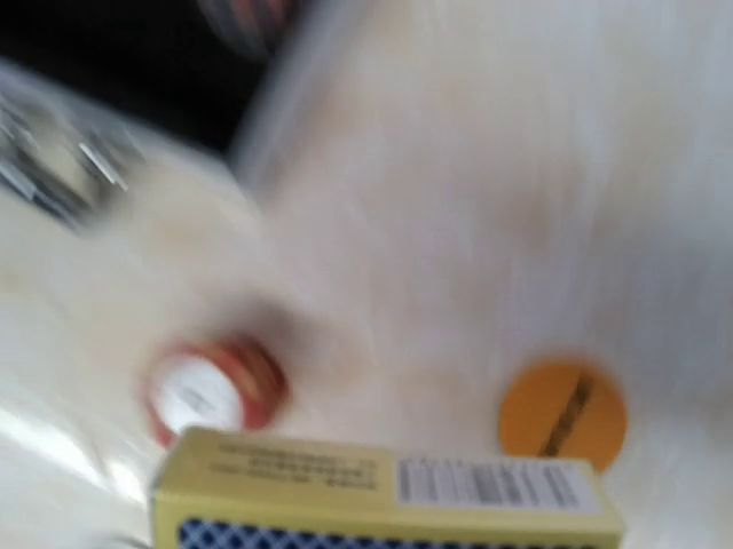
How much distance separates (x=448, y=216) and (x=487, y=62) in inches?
2.41

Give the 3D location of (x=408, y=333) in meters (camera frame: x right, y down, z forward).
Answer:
(0.017, 0.021, 0.211)

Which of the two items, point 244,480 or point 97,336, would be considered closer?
point 244,480

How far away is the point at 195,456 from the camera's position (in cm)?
8.3

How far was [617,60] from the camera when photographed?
0.208 m

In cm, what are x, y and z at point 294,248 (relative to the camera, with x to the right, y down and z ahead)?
(-2.4, -1.0, 21.4)

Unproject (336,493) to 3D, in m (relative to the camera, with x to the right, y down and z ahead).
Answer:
(-0.003, 0.031, 0.079)

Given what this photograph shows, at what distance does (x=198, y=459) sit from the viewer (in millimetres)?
82

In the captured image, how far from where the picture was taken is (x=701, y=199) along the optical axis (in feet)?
0.674

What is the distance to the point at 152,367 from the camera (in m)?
0.216

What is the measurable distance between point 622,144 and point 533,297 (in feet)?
0.224

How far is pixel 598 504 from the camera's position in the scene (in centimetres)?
8.1

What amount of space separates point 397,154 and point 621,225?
8.8 centimetres

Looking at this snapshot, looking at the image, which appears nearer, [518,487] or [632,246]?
[518,487]

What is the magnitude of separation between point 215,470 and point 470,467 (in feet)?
0.127

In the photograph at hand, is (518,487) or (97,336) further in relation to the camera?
(97,336)

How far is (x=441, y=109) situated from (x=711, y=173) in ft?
0.358

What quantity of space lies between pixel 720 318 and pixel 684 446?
0.168 ft

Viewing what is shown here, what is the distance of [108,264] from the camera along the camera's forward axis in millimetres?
218

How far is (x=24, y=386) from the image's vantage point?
0.219m

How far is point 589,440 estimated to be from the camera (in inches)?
8.00
